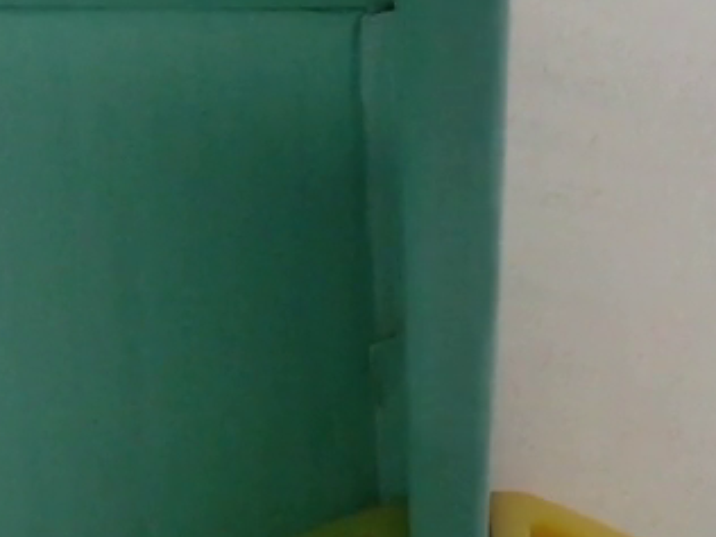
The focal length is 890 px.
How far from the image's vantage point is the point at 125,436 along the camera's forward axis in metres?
0.094

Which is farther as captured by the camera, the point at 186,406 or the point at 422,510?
the point at 186,406

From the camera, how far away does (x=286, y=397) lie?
0.095 meters

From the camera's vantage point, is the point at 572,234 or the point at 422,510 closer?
the point at 422,510

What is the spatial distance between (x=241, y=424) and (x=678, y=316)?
49 millimetres

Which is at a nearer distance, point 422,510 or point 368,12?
point 422,510

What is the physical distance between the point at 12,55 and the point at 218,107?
0.065ft

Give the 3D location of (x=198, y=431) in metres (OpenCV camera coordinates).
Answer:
(-0.016, 0.017, 0.094)

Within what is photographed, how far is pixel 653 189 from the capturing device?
9.2cm

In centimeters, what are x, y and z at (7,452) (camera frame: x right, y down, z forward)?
(-3.5, 1.8, 9.3)

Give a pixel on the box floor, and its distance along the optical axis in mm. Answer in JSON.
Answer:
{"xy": [50, 325], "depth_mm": 92}

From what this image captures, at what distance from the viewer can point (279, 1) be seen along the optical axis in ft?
0.283

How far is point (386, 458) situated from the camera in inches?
3.78

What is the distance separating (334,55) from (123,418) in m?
0.043

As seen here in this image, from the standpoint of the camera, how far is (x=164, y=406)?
94mm

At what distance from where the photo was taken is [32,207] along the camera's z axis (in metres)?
0.090

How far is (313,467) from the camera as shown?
0.096 m

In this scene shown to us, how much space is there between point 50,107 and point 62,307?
20 millimetres
